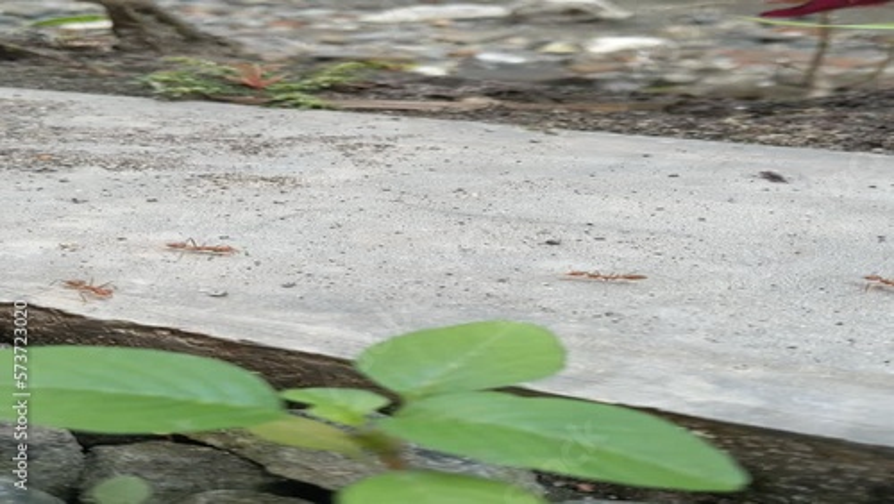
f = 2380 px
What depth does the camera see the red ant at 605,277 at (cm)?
30.5 cm.

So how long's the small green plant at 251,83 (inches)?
1.9 in.

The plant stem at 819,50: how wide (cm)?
0.2 cm.

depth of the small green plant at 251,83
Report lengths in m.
0.477 m.

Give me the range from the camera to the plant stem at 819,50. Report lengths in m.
0.480 m.

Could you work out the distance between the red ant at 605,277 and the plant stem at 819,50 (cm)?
18.9 cm.

